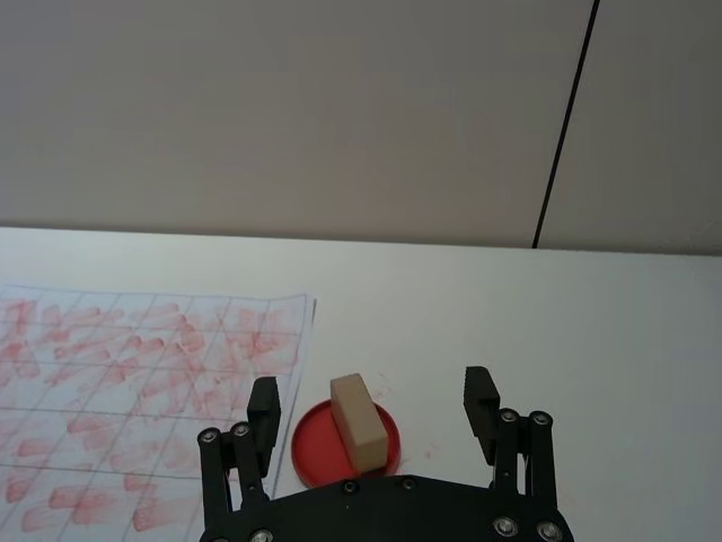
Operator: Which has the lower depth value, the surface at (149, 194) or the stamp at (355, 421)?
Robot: the stamp at (355, 421)
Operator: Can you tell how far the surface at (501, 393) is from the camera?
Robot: 314mm
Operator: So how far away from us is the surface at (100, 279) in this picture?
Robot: 382mm
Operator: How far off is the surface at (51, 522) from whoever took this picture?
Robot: 245mm
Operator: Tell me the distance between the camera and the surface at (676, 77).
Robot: 356mm
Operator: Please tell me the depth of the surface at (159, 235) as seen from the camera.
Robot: 436mm
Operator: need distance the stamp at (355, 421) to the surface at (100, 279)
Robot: 274mm
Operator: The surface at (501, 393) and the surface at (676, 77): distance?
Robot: 293mm
